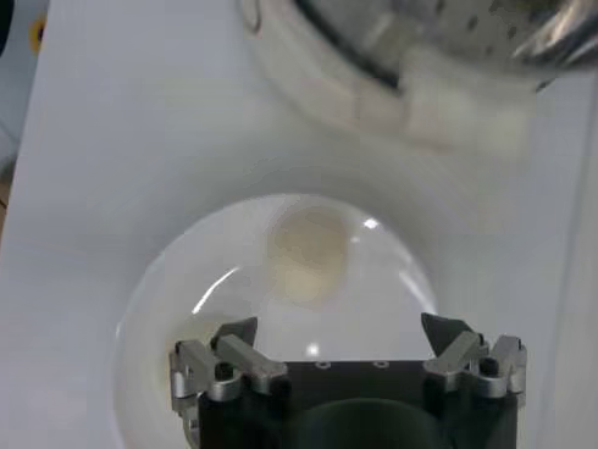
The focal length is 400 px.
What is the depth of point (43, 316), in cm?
33.3
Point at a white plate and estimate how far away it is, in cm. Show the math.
Location: (205, 286)
Endpoints: (115, 360), (409, 252)
Apparent span = √((409 - 115)² + (360 - 252)²) = 313 px
Physical span ≈ 28.0 cm
Distance = focal length × physical span / apparent span = 400 × 28.0 / 313 = 35.8 cm
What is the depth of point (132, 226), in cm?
35.1
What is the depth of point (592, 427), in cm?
43.5
